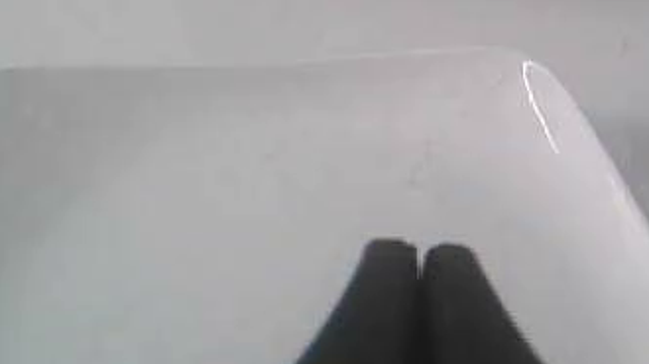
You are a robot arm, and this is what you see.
Q: What's the lateral misalignment of the white plate at [111, 252] relative to the jaws? I need it in centimetres. Tell me briefly.
A: About 10.2 centimeters to the left, I think.
Q: Estimate how much forward motion is left before the fingertips draw even with the white plate at [111, 252]. I need it in centimetres. Tell me briefly.
A: 18.6 centimeters ahead.
